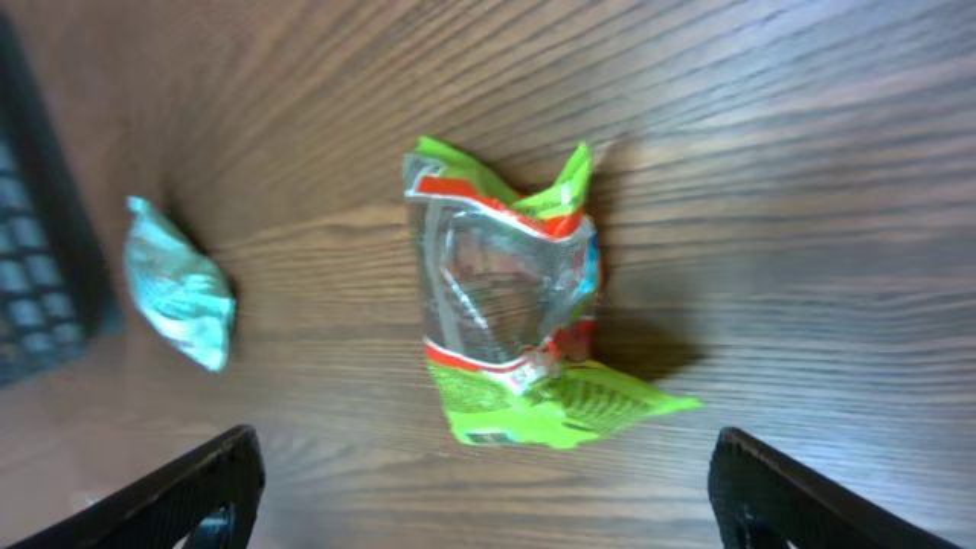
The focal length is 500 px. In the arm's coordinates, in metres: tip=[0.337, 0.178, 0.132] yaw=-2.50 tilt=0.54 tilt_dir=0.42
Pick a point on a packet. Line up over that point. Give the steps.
Packet: pixel (507, 250)
Going straight down, the gripper lands at: (653, 264)
Error right in the picture: about -0.039 m
Error up in the picture: about 0.014 m
Picture right, in the arm's axes = (cos(yaw), sin(yaw)) = (cos(-2.50), sin(-2.50)) = (-0.801, -0.598)
Picture up, in the arm's axes = (-sin(yaw), cos(yaw)) = (0.598, -0.801)
Move = error right * picture right + error up * picture up = -0.039 * (-0.801, -0.598) + 0.014 * (0.598, -0.801) = (0.040, 0.012) m
Goal = tip + move = (0.337, 0.178) + (0.040, 0.012) = (0.377, 0.190) m
Length of the move = sqrt(0.040^2 + 0.012^2) = 0.042 m
Lined up before moving (within 0.02 m)? 0.042 >= 0.02, so no
